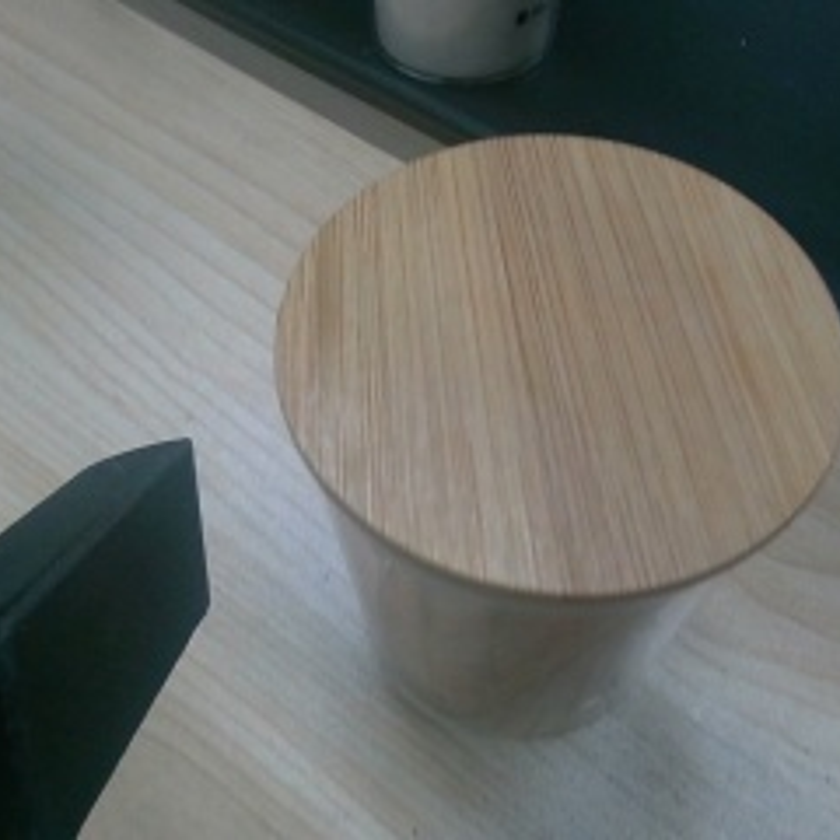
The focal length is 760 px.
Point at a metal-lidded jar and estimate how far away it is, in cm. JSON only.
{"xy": [463, 36], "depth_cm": 21.5}
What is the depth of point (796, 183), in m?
0.213
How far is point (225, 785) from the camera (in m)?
0.112
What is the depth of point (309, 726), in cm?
11.7
